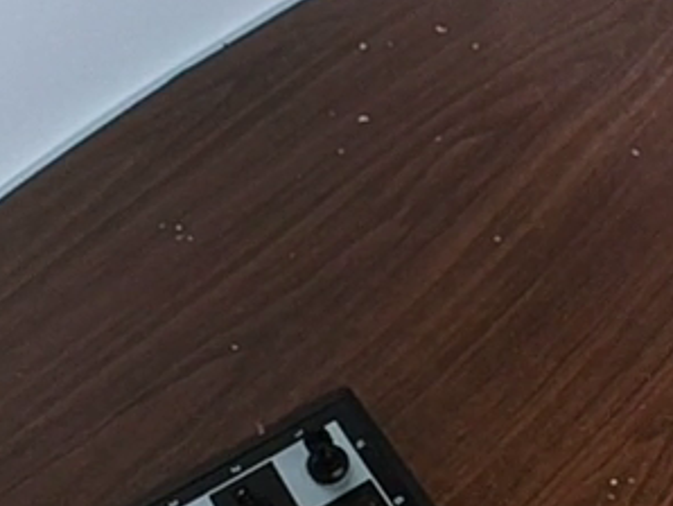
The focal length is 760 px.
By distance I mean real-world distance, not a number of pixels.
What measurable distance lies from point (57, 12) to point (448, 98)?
0.931 ft

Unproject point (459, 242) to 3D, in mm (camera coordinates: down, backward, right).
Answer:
(-5, -401, 66)

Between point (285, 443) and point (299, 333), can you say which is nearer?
point (285, 443)

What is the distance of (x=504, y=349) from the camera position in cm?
35.2

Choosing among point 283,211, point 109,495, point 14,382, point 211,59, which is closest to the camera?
point 109,495

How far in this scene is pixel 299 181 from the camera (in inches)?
17.99

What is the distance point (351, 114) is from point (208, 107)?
108mm

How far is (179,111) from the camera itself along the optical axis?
1.745 ft

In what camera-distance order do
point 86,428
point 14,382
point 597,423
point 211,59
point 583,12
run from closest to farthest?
point 597,423
point 86,428
point 14,382
point 583,12
point 211,59

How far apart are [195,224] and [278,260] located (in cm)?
6.5

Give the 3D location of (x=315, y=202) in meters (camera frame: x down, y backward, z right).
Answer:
(-0.030, -0.443, -0.013)

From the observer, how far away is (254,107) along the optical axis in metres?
0.518

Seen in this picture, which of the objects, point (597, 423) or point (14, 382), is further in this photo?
point (14, 382)

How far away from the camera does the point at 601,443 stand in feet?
1.014

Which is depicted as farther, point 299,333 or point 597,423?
point 299,333

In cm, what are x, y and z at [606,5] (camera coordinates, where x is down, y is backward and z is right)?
(-18.9, -53.2, 20.3)

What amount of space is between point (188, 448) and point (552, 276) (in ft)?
0.654

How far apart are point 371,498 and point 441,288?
0.409ft

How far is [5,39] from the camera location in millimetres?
487

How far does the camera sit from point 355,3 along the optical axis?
0.590 meters

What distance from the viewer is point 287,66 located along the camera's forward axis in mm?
544

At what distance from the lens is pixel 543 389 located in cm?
33.4

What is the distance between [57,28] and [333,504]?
392 mm
